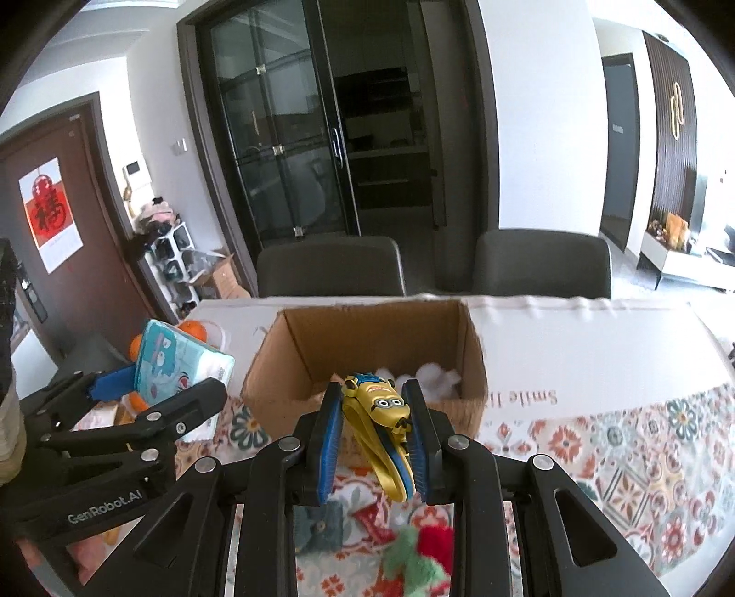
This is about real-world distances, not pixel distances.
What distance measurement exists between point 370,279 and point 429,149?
1.10m

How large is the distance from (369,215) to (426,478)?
3.39 m

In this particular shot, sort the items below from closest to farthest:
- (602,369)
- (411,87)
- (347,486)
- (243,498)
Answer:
(243,498) → (347,486) → (602,369) → (411,87)

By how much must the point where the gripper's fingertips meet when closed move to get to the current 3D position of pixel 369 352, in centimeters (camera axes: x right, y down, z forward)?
(-0.5, 1.4, 25.8)

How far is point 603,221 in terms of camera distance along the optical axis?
95.20 inches

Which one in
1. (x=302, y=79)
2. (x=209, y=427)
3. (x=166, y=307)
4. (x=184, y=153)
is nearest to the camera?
(x=209, y=427)

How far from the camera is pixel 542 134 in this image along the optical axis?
90.0 centimetres

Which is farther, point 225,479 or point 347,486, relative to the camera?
point 347,486

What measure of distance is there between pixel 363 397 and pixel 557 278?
2.062 ft

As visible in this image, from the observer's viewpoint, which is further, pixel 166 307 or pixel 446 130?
pixel 166 307

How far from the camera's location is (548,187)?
1.05 m

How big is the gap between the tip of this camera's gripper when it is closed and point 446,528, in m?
0.21

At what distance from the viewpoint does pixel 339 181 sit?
134.5cm

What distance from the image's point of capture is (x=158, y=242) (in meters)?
1.42

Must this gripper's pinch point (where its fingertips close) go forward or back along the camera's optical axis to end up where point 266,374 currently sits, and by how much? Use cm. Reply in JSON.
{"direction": "forward", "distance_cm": 17.7}

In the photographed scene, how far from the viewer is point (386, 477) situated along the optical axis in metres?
0.11

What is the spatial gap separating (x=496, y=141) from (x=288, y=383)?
1250 millimetres

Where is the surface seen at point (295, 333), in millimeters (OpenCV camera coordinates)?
(-104, 24, 378)

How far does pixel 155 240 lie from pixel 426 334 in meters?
1.82

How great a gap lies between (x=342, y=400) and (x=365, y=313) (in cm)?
23.8

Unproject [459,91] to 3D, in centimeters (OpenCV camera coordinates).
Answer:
(43.6, -111.5, 102.7)

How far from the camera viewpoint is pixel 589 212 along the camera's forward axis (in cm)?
105.4

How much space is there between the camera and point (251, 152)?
131.3cm

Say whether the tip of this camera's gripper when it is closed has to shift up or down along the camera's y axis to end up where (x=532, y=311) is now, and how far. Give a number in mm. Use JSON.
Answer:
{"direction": "up", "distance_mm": 47}

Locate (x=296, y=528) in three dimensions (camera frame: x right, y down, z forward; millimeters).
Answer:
(-84, 237, 244)

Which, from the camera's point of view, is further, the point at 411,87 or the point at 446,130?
the point at 411,87

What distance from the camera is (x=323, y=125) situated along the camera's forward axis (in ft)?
3.83
